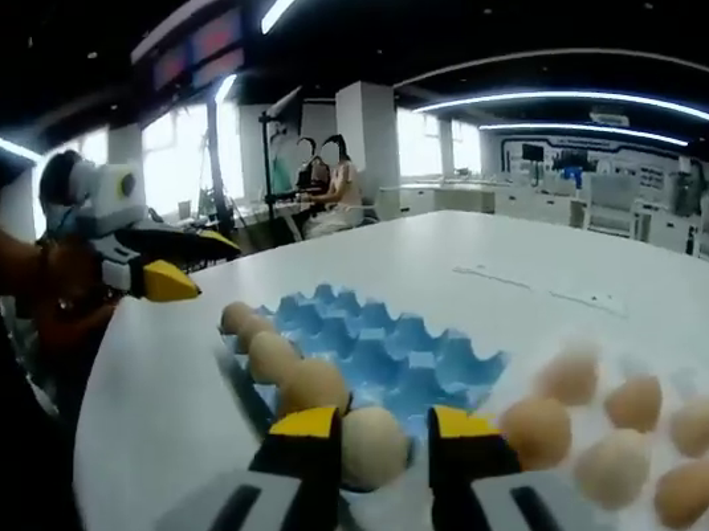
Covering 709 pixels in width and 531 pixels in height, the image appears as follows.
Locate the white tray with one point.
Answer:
(660, 448)

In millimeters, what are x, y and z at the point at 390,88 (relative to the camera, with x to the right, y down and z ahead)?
(524, -3065, 4055)

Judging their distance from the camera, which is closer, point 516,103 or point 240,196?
point 240,196

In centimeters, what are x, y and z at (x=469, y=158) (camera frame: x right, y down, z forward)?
(273.6, -266.6, 601.1)

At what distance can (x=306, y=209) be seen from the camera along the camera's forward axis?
95.09 inches

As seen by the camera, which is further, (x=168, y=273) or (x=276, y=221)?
(x=276, y=221)

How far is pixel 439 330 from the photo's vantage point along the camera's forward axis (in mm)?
270

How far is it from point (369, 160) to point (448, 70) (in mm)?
1985

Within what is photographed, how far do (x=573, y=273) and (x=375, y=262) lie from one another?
356 mm

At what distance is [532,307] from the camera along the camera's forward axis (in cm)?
28.1

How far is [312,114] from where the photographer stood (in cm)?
463.8

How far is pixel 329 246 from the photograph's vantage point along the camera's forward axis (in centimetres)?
66.7

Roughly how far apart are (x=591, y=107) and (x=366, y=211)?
18.997 feet

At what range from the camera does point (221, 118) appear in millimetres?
3757

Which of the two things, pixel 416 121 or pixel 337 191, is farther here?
pixel 416 121

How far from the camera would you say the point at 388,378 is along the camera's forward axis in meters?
0.184

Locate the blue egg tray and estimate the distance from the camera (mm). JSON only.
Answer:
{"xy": [395, 356], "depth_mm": 194}

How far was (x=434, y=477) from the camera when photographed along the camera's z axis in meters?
0.071

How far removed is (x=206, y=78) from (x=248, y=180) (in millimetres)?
4049
